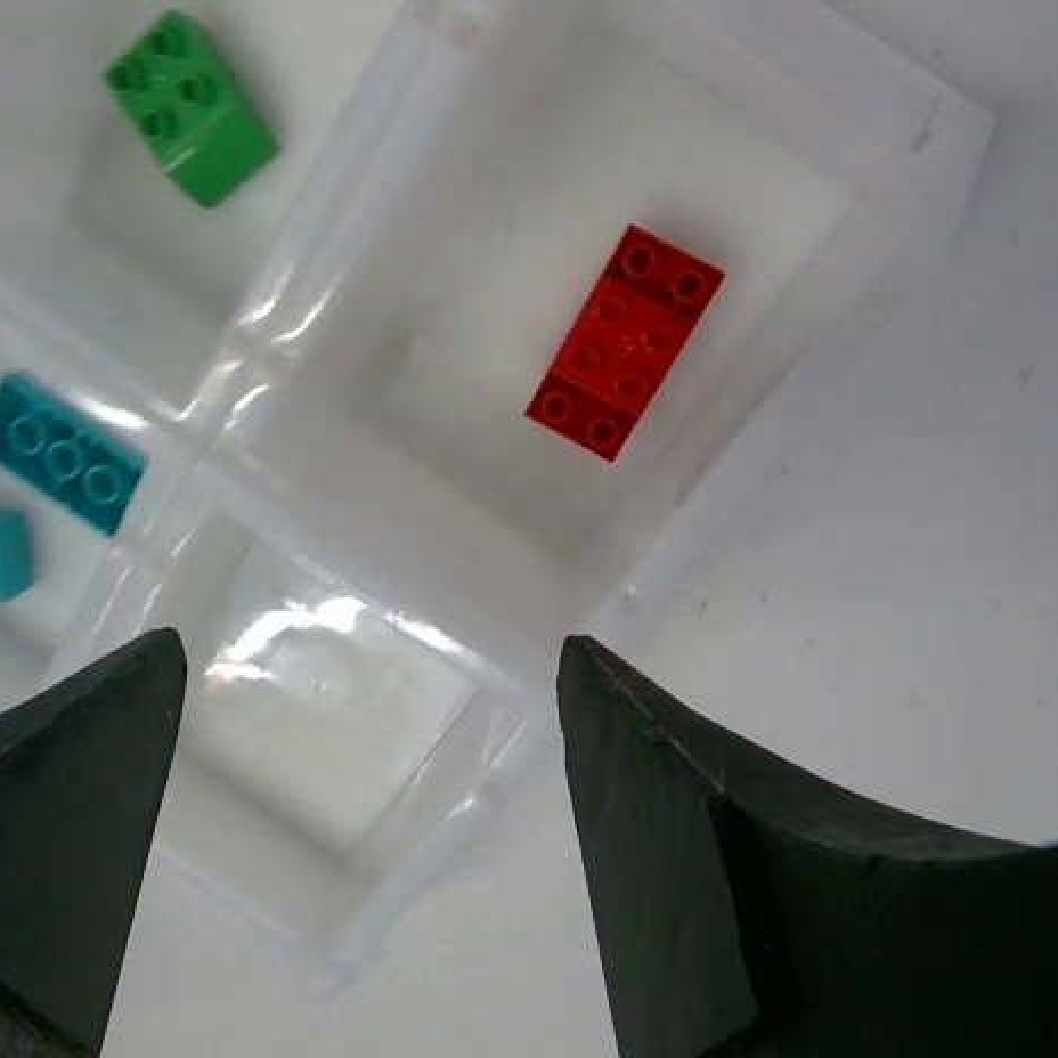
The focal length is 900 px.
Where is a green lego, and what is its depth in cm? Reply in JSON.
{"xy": [176, 85], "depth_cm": 27.1}
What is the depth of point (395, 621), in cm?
23.7
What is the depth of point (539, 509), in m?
0.305
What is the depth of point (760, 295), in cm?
27.2
